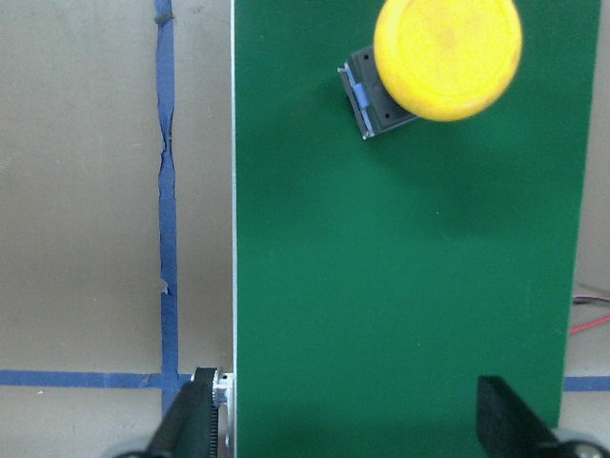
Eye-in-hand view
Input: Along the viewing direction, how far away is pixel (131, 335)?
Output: Around 26.9 cm
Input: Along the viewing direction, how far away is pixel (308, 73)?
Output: Around 18.2 cm
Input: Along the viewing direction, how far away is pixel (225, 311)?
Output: Around 26.8 cm
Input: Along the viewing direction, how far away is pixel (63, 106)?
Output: Around 25.2 cm
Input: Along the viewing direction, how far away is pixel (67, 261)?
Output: Around 26.3 cm
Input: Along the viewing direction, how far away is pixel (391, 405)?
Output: Around 20.2 cm
